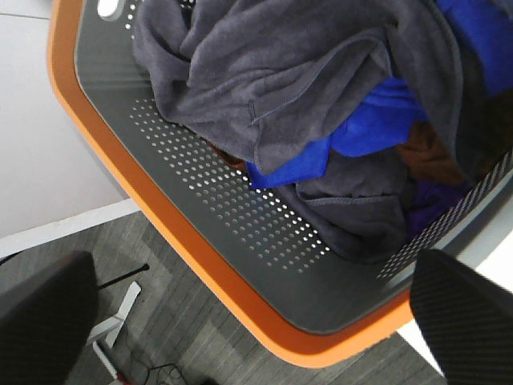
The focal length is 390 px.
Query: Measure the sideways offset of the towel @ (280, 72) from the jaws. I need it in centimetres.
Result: Right by 2.7 centimetres
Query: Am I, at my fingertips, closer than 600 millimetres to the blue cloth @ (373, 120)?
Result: Yep
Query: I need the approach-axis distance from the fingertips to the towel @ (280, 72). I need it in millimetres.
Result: Around 259 millimetres
